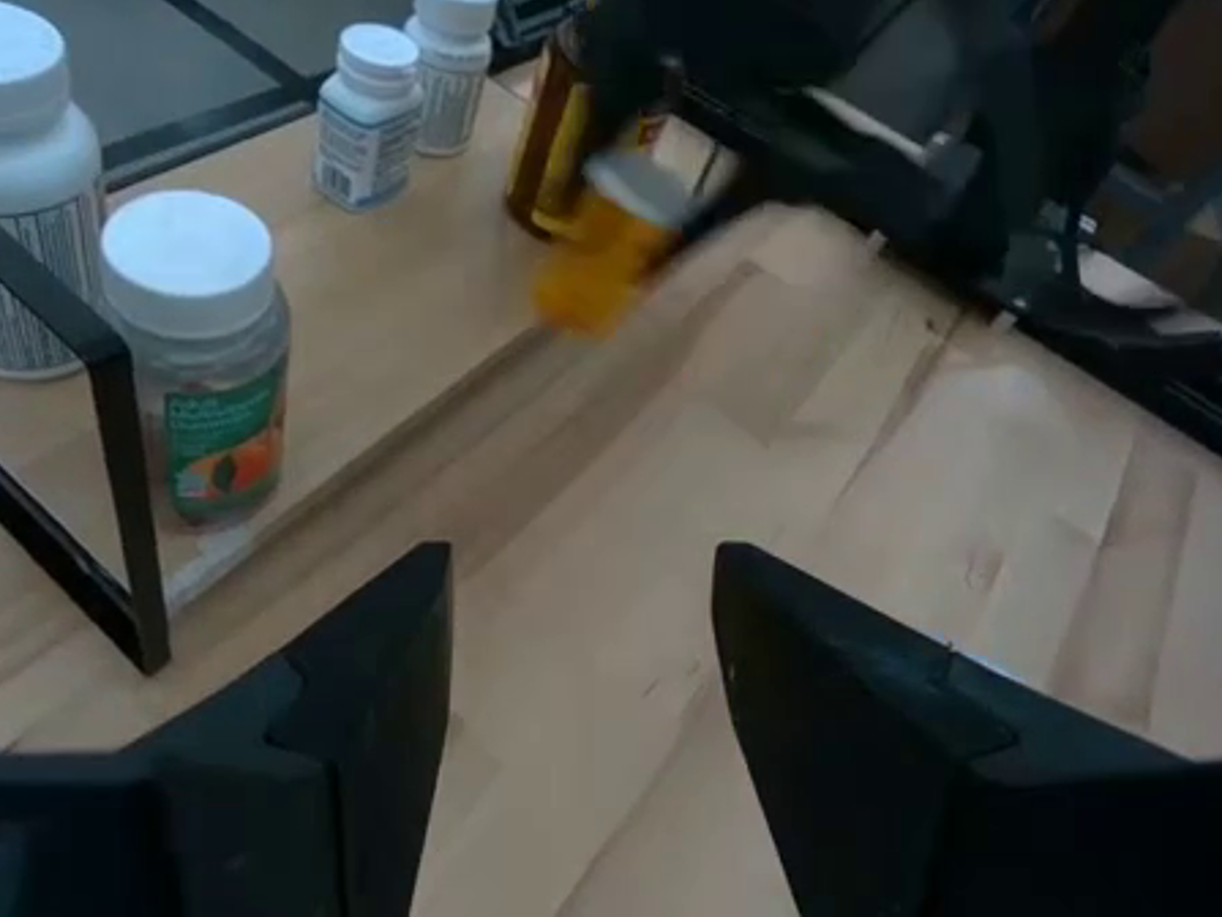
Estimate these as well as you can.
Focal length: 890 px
Tell me the distance from the camera to the small white bottle at [372, 96].
(a) 14.5 cm (b) 8.4 cm (c) 25.0 cm (d) 43.1 cm

(d) 43.1 cm

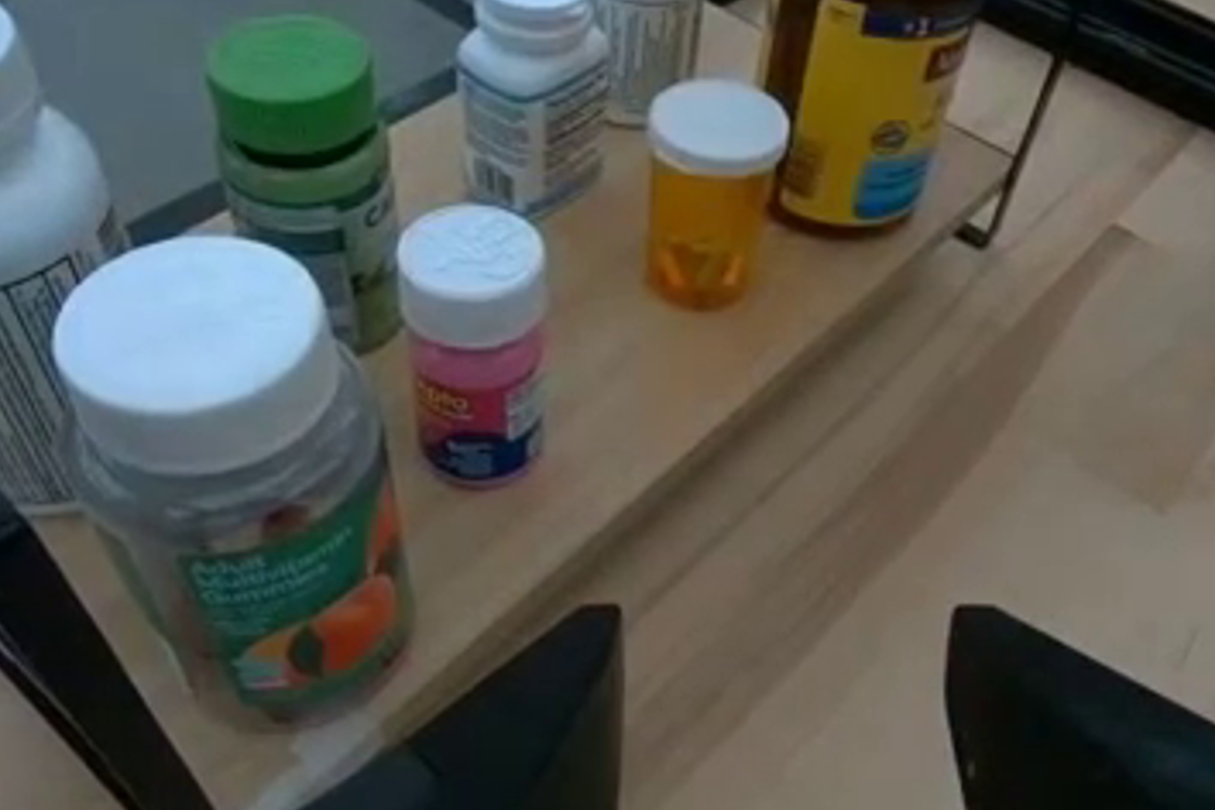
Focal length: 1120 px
Tell me the distance from the camera to the small white bottle at [537, 49].
(a) 17.0 cm (b) 37.1 cm (c) 25.1 cm

(b) 37.1 cm

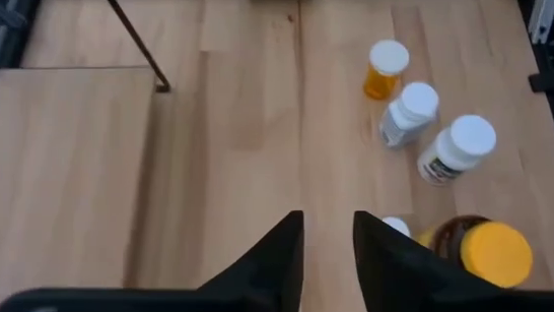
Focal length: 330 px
Tell me the distance from the camera to the glossy yellow cap at [496, 249].
(a) 56.4 cm (b) 24.5 cm (c) 85.5 cm (d) 37.2 cm

(b) 24.5 cm

